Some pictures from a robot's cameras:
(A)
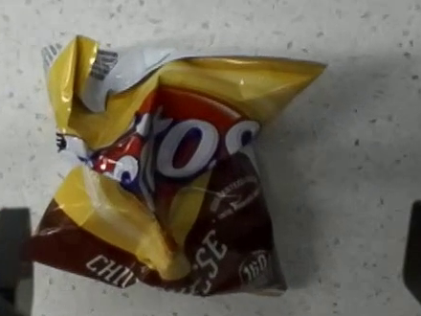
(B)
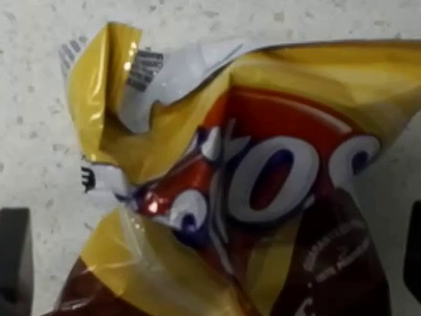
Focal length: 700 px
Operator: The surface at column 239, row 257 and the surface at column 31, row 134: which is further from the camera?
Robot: the surface at column 31, row 134
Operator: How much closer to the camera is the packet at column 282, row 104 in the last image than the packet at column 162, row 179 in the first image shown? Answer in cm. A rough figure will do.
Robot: 8 centimeters
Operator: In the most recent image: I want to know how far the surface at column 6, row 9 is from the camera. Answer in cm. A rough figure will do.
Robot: approx. 20 centimeters
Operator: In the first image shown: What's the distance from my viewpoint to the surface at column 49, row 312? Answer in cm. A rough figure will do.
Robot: approx. 31 centimeters
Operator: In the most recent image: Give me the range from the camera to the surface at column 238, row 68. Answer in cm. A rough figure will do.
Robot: approx. 17 centimeters
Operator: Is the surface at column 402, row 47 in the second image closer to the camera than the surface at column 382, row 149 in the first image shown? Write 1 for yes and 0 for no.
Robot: 1
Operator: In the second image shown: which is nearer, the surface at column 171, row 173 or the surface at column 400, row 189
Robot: the surface at column 171, row 173
